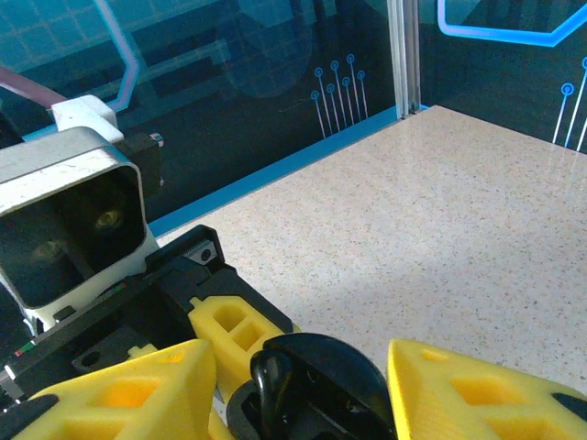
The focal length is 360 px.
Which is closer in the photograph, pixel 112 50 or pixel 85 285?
pixel 85 285

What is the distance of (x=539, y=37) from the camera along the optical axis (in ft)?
1.68

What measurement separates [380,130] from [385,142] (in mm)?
56

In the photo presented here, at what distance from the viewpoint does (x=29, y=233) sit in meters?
0.09

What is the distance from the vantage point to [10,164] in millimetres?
91

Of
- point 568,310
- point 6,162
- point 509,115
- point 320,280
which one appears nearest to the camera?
point 6,162

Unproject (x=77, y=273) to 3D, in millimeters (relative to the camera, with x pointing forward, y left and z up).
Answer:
(112, 68, -16)

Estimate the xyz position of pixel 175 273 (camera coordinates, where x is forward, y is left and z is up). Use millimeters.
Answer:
(145, 48, -20)

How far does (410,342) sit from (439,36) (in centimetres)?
73.7

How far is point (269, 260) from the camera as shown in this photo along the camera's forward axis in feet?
1.69

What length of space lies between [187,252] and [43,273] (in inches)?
2.71

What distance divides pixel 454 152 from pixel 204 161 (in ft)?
1.48

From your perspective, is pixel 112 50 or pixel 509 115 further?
pixel 509 115

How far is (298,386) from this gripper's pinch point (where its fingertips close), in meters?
0.02

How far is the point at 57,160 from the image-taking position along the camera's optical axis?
0.311ft

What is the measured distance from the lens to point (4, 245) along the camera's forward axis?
3.41 inches

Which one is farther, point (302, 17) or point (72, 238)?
point (302, 17)

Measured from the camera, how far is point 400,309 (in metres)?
0.40

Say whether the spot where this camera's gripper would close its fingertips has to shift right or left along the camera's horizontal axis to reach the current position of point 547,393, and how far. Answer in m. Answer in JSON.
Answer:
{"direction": "right", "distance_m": 0.043}

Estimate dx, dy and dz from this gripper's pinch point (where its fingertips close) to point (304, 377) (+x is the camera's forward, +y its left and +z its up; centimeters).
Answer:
(1.2, -0.1, -1.1)

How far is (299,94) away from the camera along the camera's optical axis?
0.70 metres

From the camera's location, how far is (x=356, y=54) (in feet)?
2.34

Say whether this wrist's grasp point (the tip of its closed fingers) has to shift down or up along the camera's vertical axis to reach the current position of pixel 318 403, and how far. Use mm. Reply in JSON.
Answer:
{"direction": "down", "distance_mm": 18}

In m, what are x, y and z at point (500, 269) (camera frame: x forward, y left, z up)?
(0.410, -0.236, -0.052)

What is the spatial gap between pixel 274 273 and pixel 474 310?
0.25m

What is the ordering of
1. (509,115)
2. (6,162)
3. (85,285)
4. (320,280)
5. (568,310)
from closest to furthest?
(6,162), (85,285), (568,310), (320,280), (509,115)

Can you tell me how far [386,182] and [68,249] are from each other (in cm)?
53.5
